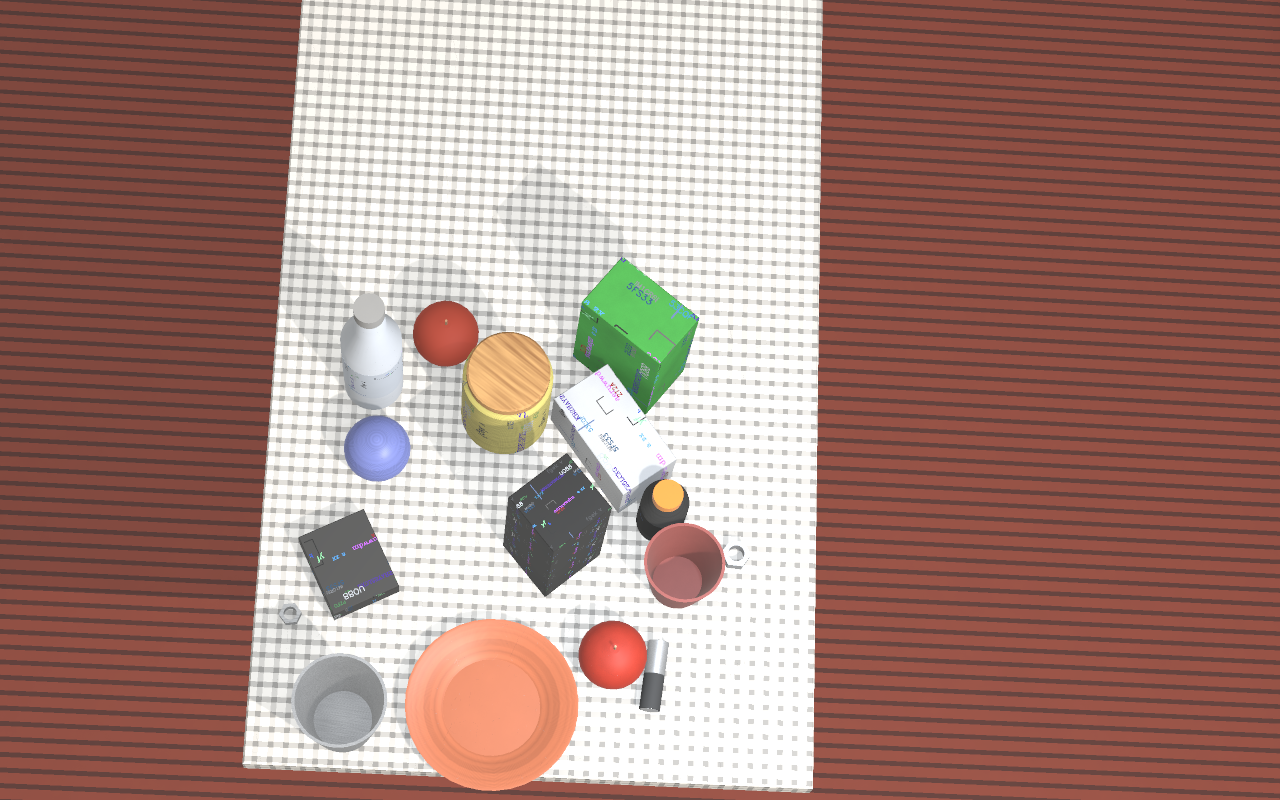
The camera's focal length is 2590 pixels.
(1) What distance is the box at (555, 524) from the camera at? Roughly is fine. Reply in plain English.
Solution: As far as I can tell, the box at (555, 524) is 8 feet from the camera.
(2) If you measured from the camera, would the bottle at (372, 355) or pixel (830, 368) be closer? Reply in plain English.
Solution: Comparing the bottle at (372, 355) and pixel (830, 368), the smaller distance from the camera belongs to the bottle at (372, 355).
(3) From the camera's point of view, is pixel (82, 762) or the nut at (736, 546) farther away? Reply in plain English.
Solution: Seen from the camera, of the nut at (736, 546) and pixel (82, 762) the further one is pixel (82, 762).
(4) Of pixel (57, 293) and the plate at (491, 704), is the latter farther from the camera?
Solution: no
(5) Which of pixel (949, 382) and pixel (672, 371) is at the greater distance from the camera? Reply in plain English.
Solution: Of pixel (949, 382) and pixel (672, 371), the more distant from the viewpoint is pixel (949, 382).
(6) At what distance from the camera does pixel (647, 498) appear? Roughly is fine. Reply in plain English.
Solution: The distance between the lens and pixel (647, 498) is 8 feet.
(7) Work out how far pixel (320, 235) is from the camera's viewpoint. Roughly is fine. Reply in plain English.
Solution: The range from the camera to pixel (320, 235) is 9 feet.
